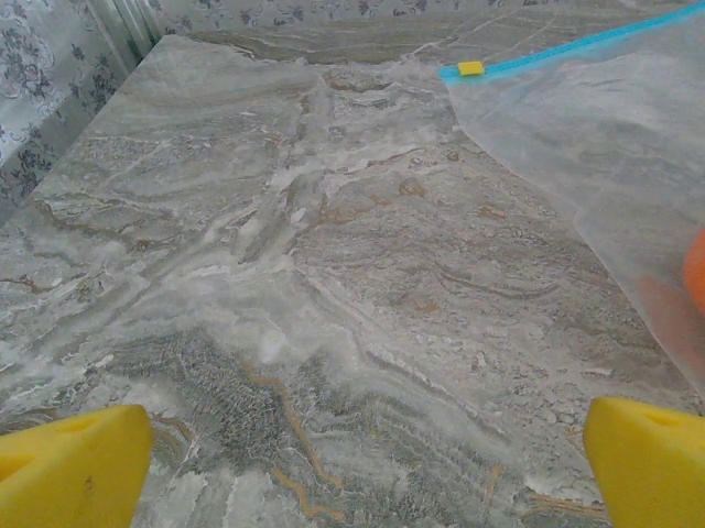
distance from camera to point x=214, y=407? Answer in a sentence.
I'd say 16.3 cm.
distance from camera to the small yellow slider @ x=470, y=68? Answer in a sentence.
I'd say 29.6 cm.
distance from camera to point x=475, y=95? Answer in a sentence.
I'd say 27.7 cm.
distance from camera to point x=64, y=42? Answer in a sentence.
I'd say 36.5 cm.
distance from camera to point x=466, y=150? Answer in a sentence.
I'd say 24.3 cm.
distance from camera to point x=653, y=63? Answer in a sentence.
I'd say 27.6 cm.
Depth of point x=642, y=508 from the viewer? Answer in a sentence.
The camera is 7.6 cm from point x=642, y=508.
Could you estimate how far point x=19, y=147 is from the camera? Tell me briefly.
Somewhere near 32.5 cm.
